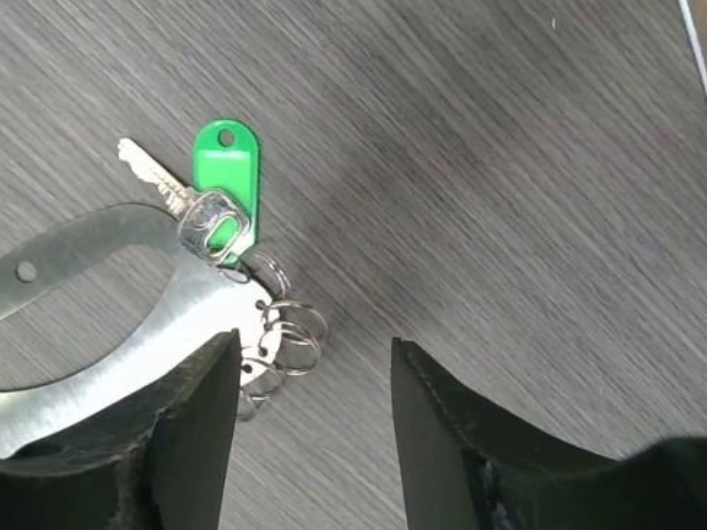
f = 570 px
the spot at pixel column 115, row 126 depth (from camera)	19cm
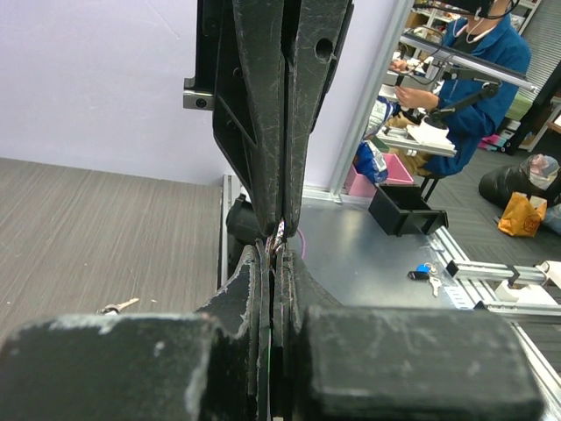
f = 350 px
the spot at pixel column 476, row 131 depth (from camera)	139cm
